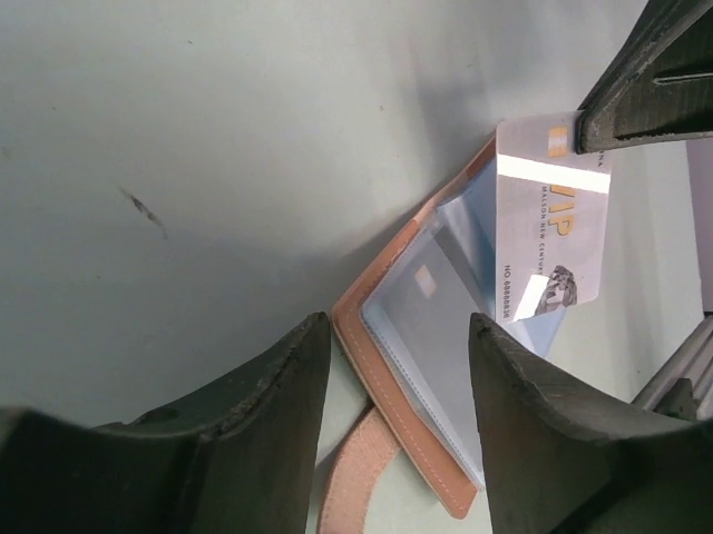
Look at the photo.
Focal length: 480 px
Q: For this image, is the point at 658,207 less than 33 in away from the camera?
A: yes
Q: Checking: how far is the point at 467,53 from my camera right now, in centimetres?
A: It's about 22.3 cm away.
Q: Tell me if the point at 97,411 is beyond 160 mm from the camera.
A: no
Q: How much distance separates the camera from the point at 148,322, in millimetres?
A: I'd say 121 mm.
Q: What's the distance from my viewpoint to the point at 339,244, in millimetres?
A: Around 163 mm.
